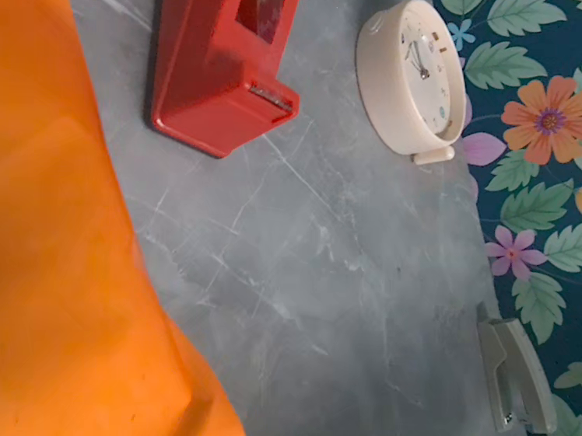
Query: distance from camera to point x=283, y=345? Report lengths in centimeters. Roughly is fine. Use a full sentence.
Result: The distance between the lens and point x=283, y=345 is 35cm.
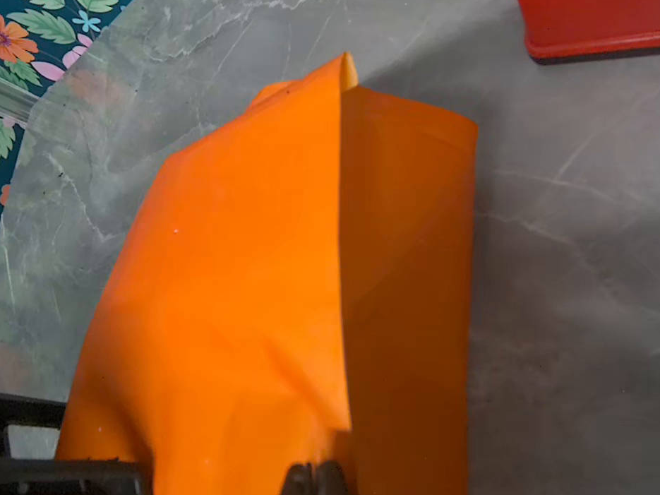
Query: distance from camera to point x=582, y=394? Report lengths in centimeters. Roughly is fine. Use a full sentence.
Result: The distance between the lens and point x=582, y=394 is 14cm.
